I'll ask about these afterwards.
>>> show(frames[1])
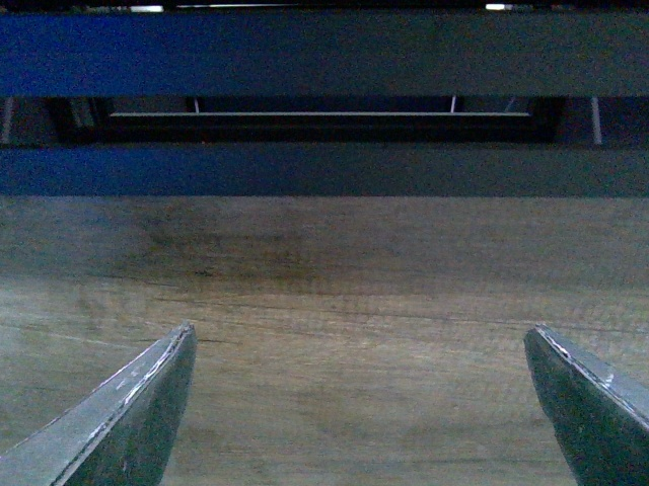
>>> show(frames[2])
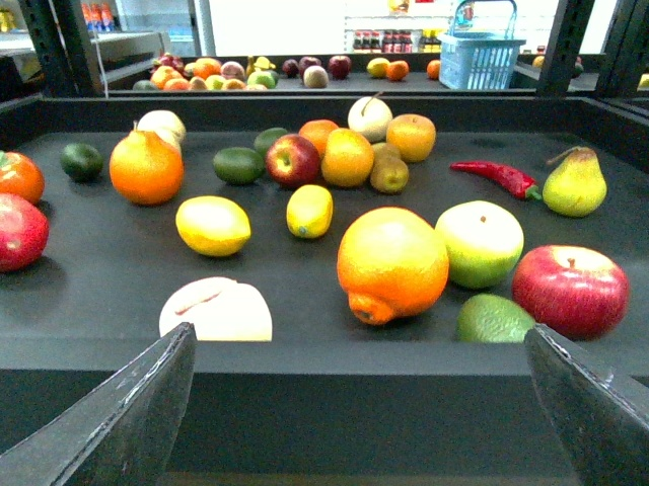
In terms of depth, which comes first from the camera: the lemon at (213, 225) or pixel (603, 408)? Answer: pixel (603, 408)
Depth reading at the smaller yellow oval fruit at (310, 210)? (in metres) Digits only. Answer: 0.470
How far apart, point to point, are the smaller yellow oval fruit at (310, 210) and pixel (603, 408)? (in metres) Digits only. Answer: 0.407
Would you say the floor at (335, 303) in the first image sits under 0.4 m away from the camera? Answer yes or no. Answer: yes
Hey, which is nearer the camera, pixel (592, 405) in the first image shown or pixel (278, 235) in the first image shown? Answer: pixel (592, 405) in the first image shown
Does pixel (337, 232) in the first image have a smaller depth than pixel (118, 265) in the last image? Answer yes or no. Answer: yes
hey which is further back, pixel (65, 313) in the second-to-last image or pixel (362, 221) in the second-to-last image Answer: pixel (65, 313) in the second-to-last image
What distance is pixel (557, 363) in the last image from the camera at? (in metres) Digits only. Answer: 0.086
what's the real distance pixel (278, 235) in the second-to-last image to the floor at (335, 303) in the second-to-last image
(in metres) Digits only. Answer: 0.057
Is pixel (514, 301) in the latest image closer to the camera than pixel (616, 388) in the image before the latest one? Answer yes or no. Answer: no
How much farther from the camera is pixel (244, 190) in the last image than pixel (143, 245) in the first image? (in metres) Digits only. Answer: 0.357
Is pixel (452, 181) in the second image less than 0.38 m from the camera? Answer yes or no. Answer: no
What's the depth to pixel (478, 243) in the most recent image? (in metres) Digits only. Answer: 0.358
